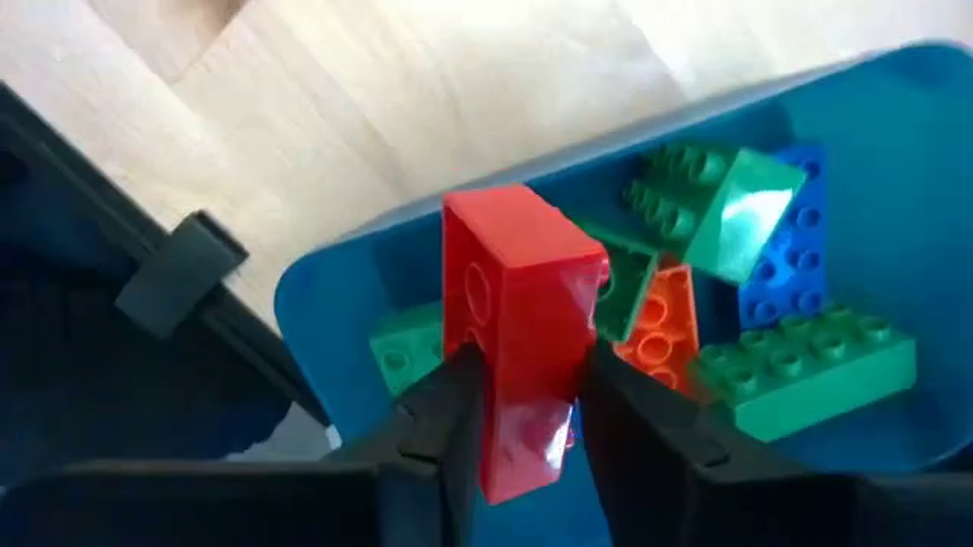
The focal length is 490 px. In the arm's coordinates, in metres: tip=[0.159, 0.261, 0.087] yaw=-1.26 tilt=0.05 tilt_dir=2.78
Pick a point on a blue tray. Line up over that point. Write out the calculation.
Blue tray: pixel (887, 111)
Where the gripper would land: (535, 359)
Offset right in the picture ≈ 0.100 m
Offset up in the picture ≈ 0.049 m
Picture right, in the arm's axes = (cos(yaw), sin(yaw)) = (cos(-1.26), sin(-1.26)) = (0.306, -0.952)
Picture up, in the arm's axes = (-sin(yaw), cos(yaw)) = (0.952, 0.306)
Move = offset right × picture right + offset up × picture up = 0.100 × (0.306, -0.952) + 0.049 × (0.952, 0.306) = (0.077, -0.080) m
Target = tip + move = (0.159, 0.261) + (0.077, -0.080) = (0.236, 0.181) m
Distance to move = √(0.077² + (-0.080)²) = 0.111 m
Lined up to begin with (within 0.02 m)? 0.111 ≥ 0.02, so no
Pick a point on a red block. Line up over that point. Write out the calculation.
Red block: pixel (525, 266)
Where the gripper would land: (535, 359)
Offset right in the picture ≈ -0.004 m
Offset up in the picture ≈ 0.027 m
Picture right, in the arm's axes = (cos(yaw), sin(yaw)) = (cos(-1.26), sin(-1.26)) = (0.306, -0.952)
Picture up, in the arm's axes = (-sin(yaw), cos(yaw)) = (0.952, 0.306)
Move = offset right × picture right + offset up × picture up = -0.004 × (0.306, -0.952) + 0.027 × (0.952, 0.306) = (0.024, 0.012) m
Target = tip + move = (0.159, 0.261) + (0.024, 0.012) = (0.183, 0.273) m
Distance to move = √(0.024² + 0.012²) = 0.027 m
Lined up to begin with (within 0.02 m)? 0.027 ≥ 0.02, so no
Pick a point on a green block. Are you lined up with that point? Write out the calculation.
Green block: pixel (809, 369)
Where the gripper would land: (535, 359)
Offset right in the picture ≈ 0.091 m
Offset up in the picture ≈ -0.028 m
Picture right, in the arm's axes = (cos(yaw), sin(yaw)) = (cos(-1.26), sin(-1.26)) = (0.306, -0.952)
Picture up, in the arm's axes = (-sin(yaw), cos(yaw)) = (0.952, 0.306)
Move = offset right × picture right + offset up × picture up = 0.091 × (0.306, -0.952) + (-0.028) × (0.952, 0.306) = (0.001, -0.095) m
Target = tip + move = (0.159, 0.261) + (0.001, -0.095) = (0.160, 0.166) m
Distance to move = √(0.001² + (-0.095)²) = 0.095 m
Lined up (within 0.02 m)? 0.095 ≥ 0.02, so no
